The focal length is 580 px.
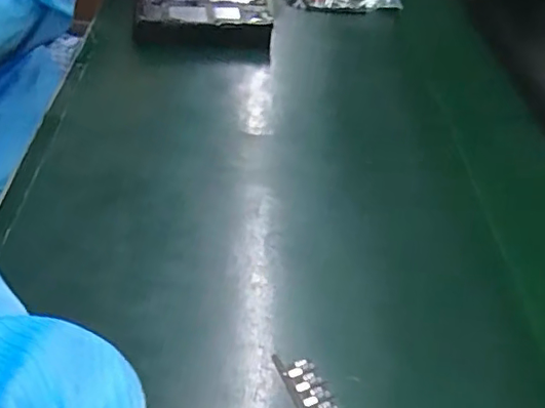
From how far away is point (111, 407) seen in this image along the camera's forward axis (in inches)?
10.77

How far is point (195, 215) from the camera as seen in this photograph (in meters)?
0.46

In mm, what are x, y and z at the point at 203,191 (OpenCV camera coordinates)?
(-58, -11, 492)

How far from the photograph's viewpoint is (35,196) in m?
0.46

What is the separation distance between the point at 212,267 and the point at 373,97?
0.43 metres

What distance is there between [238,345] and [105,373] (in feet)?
0.35

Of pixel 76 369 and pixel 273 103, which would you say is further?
pixel 273 103

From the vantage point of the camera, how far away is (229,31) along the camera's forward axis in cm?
68.0

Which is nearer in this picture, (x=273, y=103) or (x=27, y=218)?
(x=27, y=218)

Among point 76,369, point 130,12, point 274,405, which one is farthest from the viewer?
point 130,12

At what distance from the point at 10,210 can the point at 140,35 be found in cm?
29.7

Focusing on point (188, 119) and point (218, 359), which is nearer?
point (218, 359)

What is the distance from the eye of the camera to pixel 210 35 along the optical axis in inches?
27.05

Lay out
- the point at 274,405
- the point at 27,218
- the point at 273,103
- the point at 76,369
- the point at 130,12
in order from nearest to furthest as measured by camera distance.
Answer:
the point at 76,369 < the point at 274,405 < the point at 27,218 < the point at 273,103 < the point at 130,12

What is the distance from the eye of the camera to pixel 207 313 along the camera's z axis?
15.25 inches

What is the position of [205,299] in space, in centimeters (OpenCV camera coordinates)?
(-4.4, 6.4, 39.5)

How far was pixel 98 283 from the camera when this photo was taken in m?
0.40

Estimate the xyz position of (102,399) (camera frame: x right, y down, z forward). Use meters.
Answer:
(-0.077, 0.088, 0.272)

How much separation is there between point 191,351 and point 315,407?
0.271 ft

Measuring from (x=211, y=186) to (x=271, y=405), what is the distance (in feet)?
0.68

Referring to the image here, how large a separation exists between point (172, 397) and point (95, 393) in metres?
0.08

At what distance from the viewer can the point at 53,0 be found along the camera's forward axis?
636 mm

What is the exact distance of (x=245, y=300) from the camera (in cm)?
39.9
